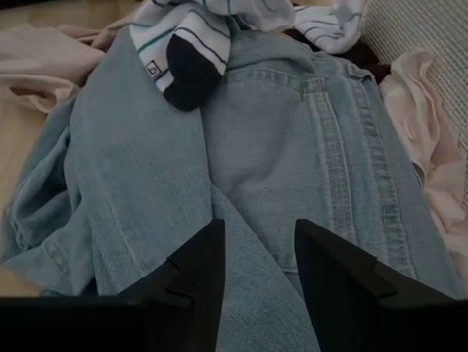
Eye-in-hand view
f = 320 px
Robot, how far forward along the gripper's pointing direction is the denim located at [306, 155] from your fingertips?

Around 9.8 cm forward.

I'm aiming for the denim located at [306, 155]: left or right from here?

Hmm, right.

